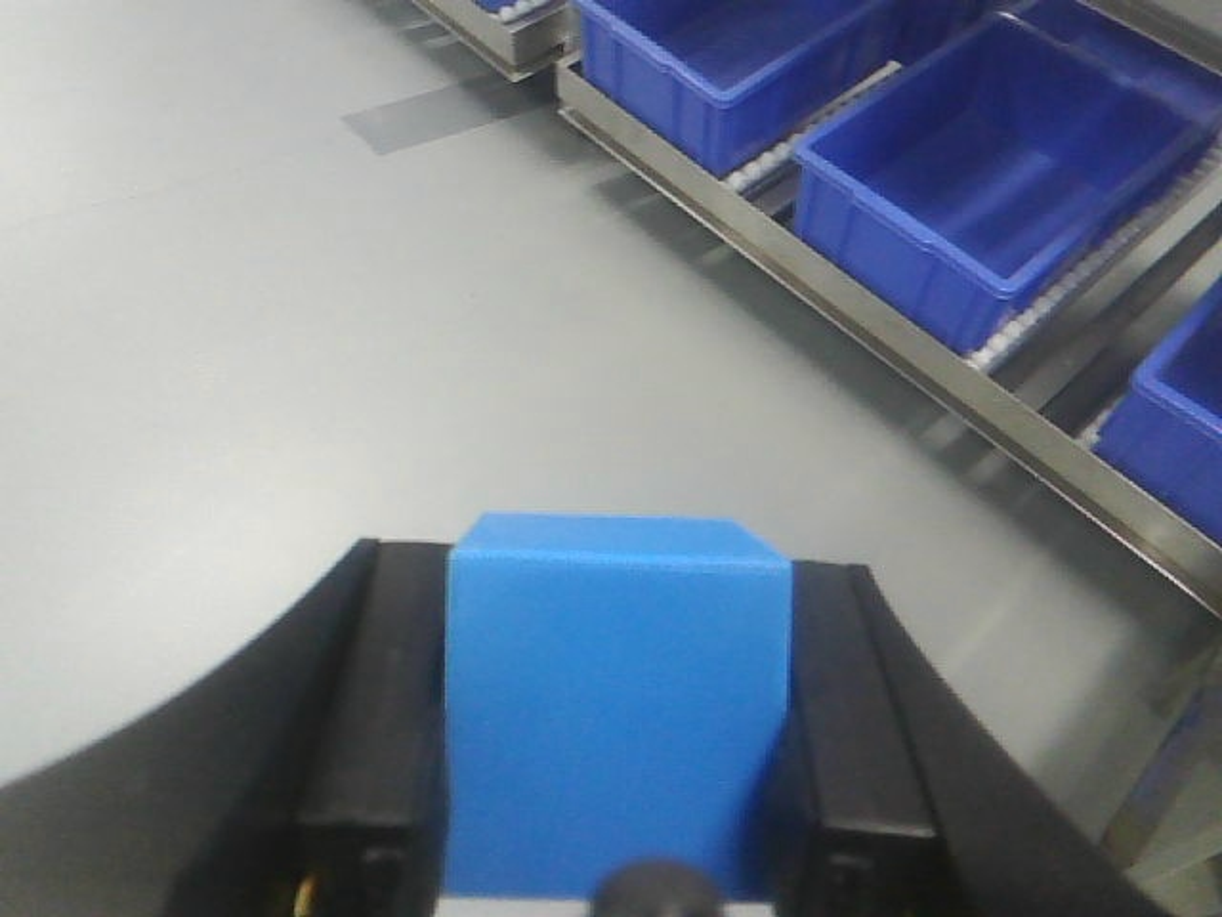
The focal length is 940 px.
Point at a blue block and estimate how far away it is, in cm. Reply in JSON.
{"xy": [617, 648], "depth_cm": 10.4}
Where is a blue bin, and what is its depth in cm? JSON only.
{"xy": [957, 190], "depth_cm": 157.5}
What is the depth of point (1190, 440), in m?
1.058
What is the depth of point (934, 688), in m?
0.101
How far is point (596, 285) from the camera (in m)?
1.565
